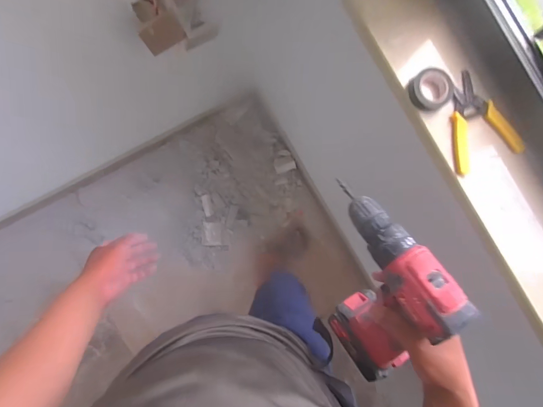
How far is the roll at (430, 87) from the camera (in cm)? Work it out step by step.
Edges: (411, 103), (449, 75)
True size across the view ≈ 6.8 cm
Apparent size = √((449 − 411)² + (103 − 75)²) = 47 px
Focal length ≈ 330 px
Distance = focal length × true size ÷ apparent size = 330 × 6.8 ÷ 47 = 47.7 cm
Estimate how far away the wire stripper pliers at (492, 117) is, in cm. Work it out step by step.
Edges: (464, 70), (464, 177)
True size across the view ≈ 16.2 cm
Apparent size = 177 − 70 = 107 px
Distance = focal length × true size ÷ apparent size = 330 × 16.2 ÷ 107 = 50.0 cm
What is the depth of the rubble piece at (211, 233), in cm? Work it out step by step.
Edges: (212, 221), (212, 246)
True size across the view ≈ 10.0 cm
Apparent size = 246 − 221 = 25 px
Distance = focal length × true size ÷ apparent size = 330 × 10.0 ÷ 25 = 132.0 cm
